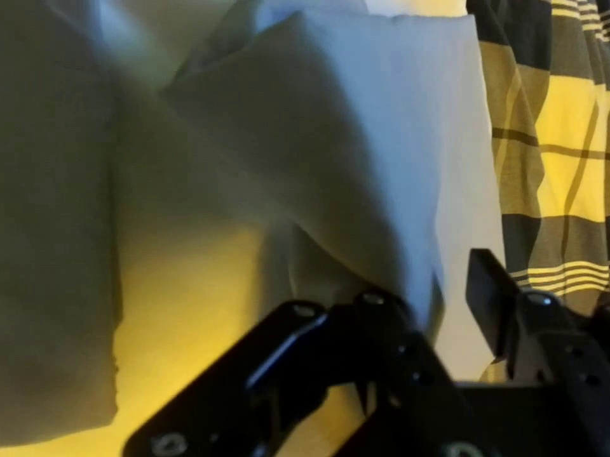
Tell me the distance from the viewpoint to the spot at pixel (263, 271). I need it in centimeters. 22.5
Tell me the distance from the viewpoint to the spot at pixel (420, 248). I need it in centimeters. 14.1
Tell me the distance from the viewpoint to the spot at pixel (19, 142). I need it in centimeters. 17.5
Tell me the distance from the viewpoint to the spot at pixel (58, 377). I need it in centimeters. 18.6
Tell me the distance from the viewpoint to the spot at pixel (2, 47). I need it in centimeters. 16.9
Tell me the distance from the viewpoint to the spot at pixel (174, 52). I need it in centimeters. 19.4
